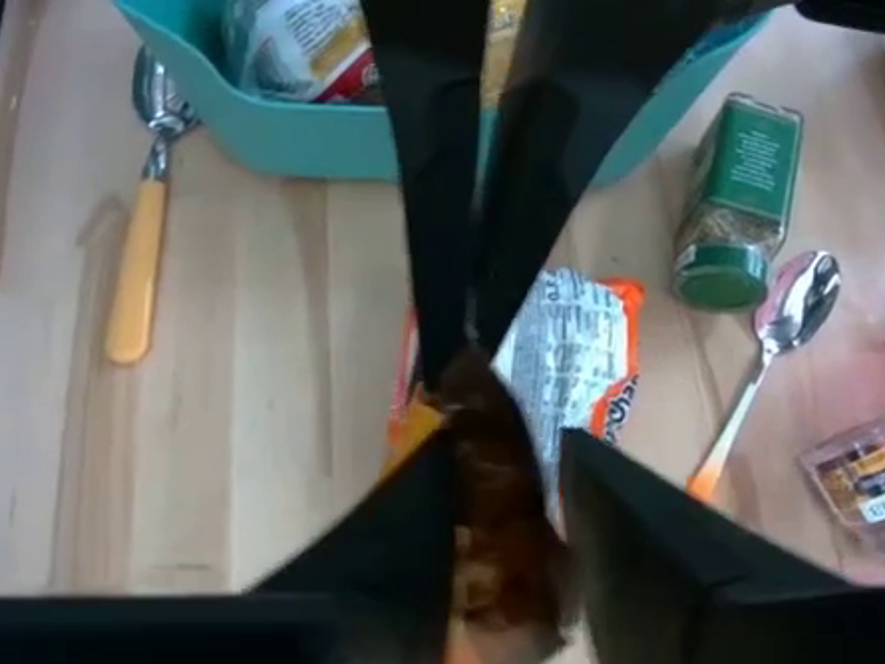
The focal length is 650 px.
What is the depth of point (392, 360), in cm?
31.8
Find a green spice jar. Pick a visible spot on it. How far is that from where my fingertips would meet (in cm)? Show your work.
Where the fingertips would meet: at (523, 463), depth ~ 10.9 cm
Green spice jar: at (738, 201), depth ~ 31.0 cm
Forward = object depth - fingertip depth = 31.0 - 10.9 = 20.1 cm
Right of the fingertips ~ 12.3 cm
Down from the fingertips ~ -9.1 cm
Total distance = sqrt(forward**2 + right**2 + down**2) = sqrt(20.1**2 + 12.3**2 + (-9.1)**2) = 25.3 cm
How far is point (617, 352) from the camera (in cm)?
28.5
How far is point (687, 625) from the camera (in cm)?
6.7
